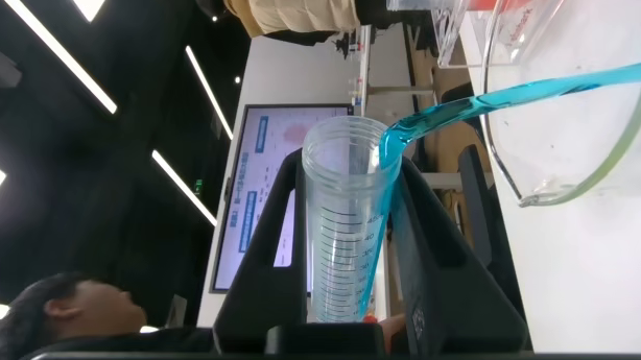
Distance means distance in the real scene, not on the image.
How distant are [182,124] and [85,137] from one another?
49.73 inches

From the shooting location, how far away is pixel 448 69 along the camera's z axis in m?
2.727

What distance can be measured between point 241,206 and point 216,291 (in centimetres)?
74.3

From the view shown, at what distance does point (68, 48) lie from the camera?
325.7 centimetres

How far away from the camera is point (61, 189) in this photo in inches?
122.19

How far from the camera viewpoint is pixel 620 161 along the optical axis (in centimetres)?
19.8

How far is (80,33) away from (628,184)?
4.402m

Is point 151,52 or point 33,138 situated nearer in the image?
point 33,138

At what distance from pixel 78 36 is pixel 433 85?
3.574 meters

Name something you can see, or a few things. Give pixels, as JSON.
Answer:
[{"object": "tube", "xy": [351, 230]}]

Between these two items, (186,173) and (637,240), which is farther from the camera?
(186,173)

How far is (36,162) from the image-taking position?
2942 millimetres

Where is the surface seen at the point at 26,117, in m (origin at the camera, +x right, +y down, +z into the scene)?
(-2.586, -0.551, 2.910)

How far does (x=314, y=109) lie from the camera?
3419 millimetres

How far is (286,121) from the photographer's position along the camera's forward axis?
11.060 feet

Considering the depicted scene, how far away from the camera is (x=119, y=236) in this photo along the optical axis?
3.573m

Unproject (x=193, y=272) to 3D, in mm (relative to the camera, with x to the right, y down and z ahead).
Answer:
(-1682, 1233, 4460)

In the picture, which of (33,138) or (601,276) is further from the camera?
(33,138)
